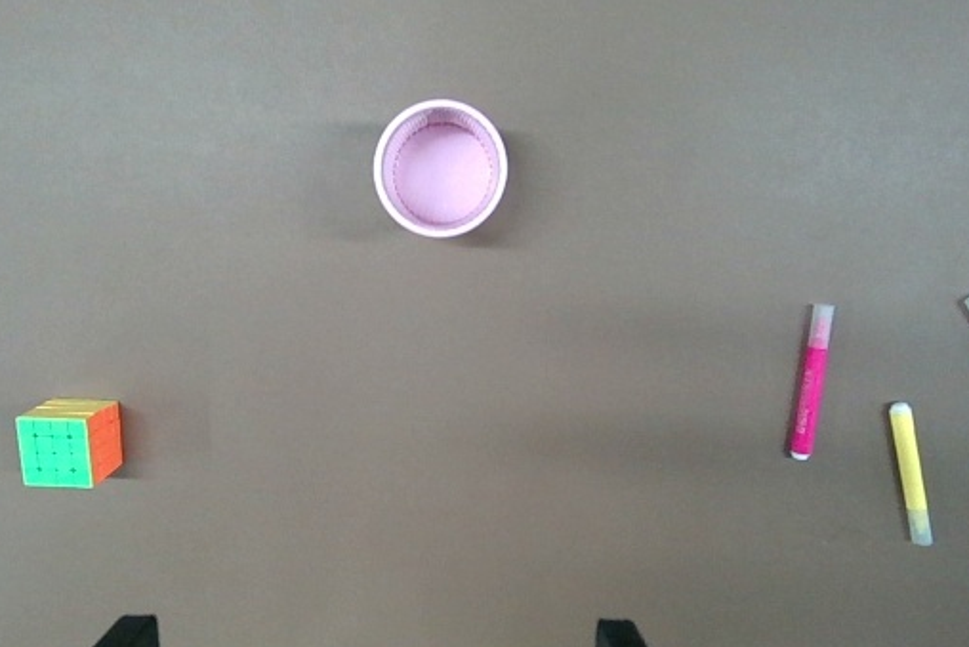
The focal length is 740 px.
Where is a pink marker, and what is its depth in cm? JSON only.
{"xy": [811, 382], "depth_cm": 60.4}
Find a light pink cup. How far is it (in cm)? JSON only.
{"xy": [439, 170], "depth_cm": 58.2}
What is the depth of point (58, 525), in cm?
67.6
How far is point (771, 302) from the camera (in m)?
0.598
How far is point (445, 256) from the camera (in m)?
0.601
